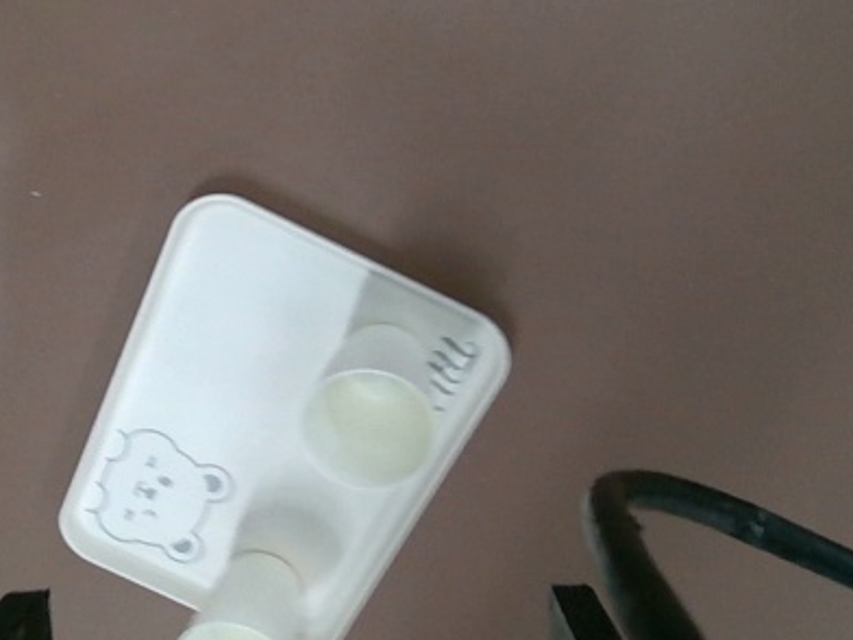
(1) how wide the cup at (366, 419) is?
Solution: Maybe 6.7 cm.
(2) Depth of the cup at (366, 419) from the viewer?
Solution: The depth is 47.9 cm.
